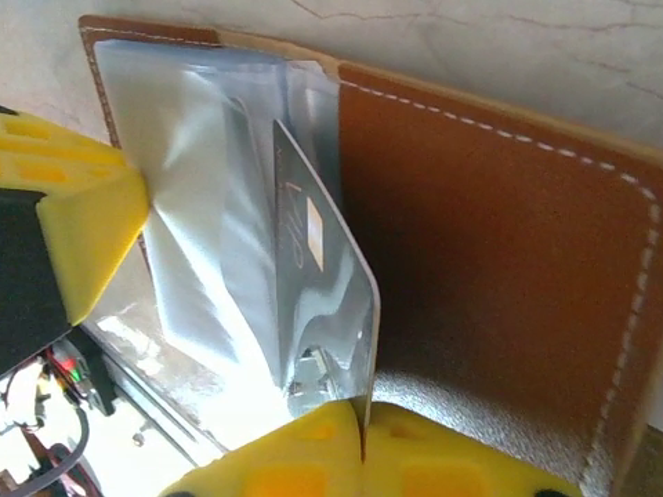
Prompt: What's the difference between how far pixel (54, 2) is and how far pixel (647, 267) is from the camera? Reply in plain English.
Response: Roughly 9.5 cm farther from the camera.

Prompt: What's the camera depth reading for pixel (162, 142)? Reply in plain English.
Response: Maybe 13.8 cm.

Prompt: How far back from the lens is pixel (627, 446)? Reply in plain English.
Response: It's about 8.6 cm away.

